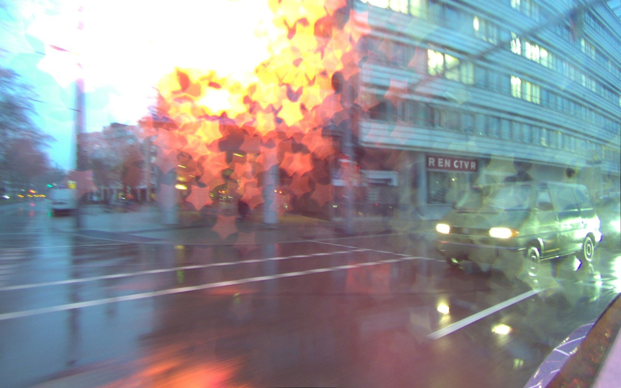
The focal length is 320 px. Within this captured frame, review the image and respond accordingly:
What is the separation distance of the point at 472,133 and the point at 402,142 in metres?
6.18

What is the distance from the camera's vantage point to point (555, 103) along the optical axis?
1088 inches

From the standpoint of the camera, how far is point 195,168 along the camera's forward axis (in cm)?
2993

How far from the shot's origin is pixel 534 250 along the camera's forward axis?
20.3 feet

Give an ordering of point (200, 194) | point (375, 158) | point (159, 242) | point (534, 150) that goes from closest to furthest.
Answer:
point (159, 242) < point (375, 158) < point (200, 194) < point (534, 150)

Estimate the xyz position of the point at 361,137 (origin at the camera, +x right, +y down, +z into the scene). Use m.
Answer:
(3.07, -2.84, 17.89)

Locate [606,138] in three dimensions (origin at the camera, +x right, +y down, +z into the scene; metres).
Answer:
(32.73, -5.43, 34.99)

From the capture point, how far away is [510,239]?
19.8 ft

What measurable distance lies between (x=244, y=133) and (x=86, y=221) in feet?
34.4

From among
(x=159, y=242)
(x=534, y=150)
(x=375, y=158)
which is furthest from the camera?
(x=534, y=150)

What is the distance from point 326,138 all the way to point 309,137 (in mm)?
1032

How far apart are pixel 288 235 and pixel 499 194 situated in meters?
8.03

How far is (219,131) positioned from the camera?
52.0 ft

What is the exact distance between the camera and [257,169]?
2261 cm

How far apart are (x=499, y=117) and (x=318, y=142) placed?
16058 mm

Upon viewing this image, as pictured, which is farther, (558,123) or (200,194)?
(558,123)

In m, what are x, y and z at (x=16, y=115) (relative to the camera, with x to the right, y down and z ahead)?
(-31.89, -7.93, 35.35)

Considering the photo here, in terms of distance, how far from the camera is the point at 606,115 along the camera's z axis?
113 feet

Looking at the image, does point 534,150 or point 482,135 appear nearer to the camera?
point 482,135

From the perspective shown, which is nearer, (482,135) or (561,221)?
(561,221)

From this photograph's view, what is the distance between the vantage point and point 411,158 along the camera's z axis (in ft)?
68.3

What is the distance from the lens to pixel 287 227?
1593 centimetres

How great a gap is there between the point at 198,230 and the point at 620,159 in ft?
154
